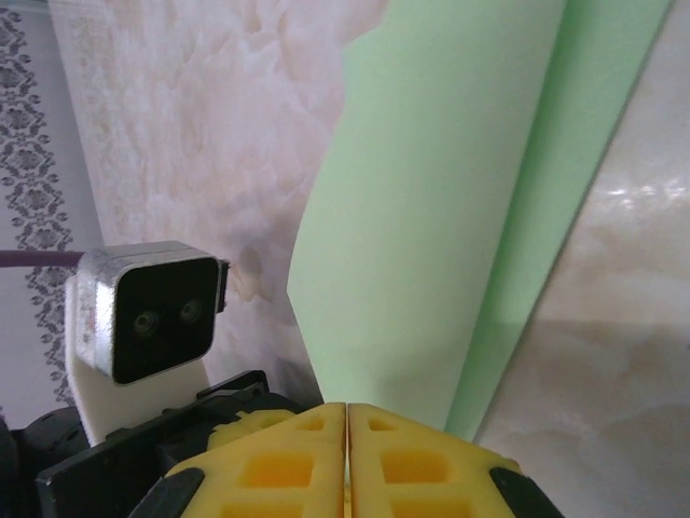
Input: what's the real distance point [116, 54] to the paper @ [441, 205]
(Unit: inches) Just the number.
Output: 13.7
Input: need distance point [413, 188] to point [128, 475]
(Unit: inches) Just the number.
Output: 5.0
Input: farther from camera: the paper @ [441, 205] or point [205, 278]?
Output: point [205, 278]
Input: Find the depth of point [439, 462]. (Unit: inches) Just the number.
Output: 2.7
